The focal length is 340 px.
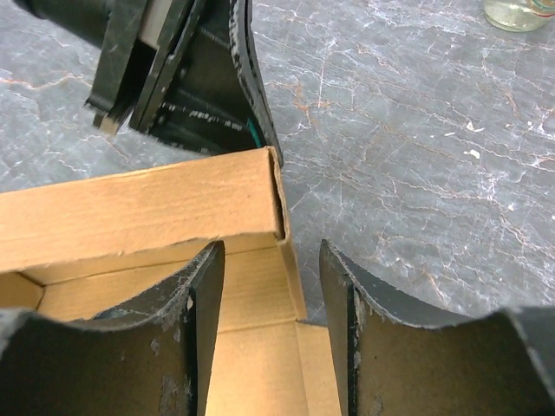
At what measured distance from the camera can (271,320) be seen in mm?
205

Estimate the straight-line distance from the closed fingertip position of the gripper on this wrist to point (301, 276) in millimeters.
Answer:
75

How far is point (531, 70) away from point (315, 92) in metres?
0.175

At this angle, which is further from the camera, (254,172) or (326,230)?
(326,230)

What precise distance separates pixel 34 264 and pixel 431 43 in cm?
33.2

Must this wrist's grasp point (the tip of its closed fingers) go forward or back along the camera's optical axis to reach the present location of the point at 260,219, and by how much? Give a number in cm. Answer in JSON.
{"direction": "back", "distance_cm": 2.1}

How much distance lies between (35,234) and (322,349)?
0.155 m

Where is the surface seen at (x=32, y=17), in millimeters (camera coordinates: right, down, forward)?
(-280, -220, 387)

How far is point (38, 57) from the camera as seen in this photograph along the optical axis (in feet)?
1.153

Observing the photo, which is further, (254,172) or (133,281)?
(133,281)

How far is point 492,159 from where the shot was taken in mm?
240

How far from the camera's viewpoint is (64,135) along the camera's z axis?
11.69 inches

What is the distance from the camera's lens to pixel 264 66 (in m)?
0.307

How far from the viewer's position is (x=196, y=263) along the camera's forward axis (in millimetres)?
115

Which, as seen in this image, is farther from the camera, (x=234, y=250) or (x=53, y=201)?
(x=234, y=250)

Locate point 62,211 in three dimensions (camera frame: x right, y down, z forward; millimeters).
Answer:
(-92, 1, 146)

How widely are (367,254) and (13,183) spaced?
0.288 metres

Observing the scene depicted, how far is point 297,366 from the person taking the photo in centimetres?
19.2

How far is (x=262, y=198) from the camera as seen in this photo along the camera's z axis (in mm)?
136

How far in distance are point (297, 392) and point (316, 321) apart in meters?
0.040

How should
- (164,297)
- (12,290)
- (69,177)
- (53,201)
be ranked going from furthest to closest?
(69,177) > (12,290) > (53,201) > (164,297)

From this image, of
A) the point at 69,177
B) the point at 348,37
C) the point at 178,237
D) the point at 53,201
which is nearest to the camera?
the point at 178,237

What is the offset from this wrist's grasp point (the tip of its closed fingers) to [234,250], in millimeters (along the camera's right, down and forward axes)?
(-25, 10, 76)

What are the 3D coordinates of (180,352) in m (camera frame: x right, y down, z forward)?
(-0.022, 0.034, 0.079)

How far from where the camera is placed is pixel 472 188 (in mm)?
232

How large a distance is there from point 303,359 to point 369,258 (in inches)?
2.91

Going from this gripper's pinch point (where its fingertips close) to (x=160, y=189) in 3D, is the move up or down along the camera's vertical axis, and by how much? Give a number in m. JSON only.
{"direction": "up", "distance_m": 0.027}
